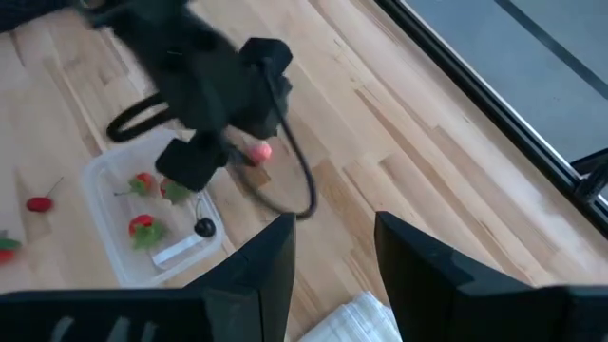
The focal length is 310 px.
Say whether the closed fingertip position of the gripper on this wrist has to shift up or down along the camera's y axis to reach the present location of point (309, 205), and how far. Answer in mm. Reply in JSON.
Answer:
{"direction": "down", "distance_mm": 26}

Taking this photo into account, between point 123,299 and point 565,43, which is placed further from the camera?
point 565,43

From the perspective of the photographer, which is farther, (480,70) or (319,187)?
(480,70)

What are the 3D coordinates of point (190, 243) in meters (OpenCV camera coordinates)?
(-0.152, 0.091, 0.394)

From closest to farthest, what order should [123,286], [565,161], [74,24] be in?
[123,286] < [565,161] < [74,24]

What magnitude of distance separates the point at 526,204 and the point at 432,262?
0.445 meters

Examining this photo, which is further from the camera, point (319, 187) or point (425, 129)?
point (425, 129)

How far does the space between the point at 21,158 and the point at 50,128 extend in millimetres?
54

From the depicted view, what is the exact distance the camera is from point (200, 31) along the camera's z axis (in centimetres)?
19.4

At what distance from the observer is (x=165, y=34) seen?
18.9 cm

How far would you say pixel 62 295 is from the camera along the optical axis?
3.6 cm

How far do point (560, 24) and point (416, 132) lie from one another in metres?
1.787

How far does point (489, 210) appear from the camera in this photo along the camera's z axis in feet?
1.370

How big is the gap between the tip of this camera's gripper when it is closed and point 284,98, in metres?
0.206

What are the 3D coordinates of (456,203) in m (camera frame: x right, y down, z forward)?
(0.200, 0.042, 0.420)

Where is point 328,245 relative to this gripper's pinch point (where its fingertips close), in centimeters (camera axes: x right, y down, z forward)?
(1.3, 7.5, 28.9)

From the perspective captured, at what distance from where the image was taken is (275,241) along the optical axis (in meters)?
0.081

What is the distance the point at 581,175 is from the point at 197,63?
514mm

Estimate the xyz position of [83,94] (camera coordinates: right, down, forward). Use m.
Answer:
(-0.344, -0.119, 0.464)

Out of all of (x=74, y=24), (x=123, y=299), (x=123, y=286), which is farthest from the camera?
(x=74, y=24)

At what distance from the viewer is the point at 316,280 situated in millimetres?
384

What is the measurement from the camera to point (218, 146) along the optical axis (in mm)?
308

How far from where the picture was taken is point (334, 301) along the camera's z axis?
0.377 m

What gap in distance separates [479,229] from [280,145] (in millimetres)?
292

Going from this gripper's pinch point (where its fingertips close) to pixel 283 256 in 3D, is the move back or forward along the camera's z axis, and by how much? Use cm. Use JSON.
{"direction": "back", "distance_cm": 3.1}

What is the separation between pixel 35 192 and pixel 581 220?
738 mm

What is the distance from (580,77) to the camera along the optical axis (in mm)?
1502
